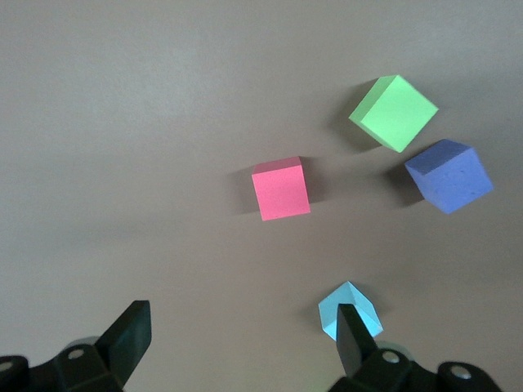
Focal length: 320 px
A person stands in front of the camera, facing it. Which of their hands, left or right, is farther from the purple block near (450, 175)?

right

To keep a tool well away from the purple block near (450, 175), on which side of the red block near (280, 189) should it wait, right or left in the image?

left

